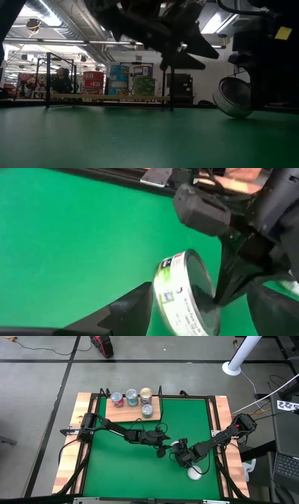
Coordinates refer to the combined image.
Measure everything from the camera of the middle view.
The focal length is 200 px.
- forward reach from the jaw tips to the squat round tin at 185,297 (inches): 1.3
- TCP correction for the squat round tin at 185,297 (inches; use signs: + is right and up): (-0.2, -0.9)
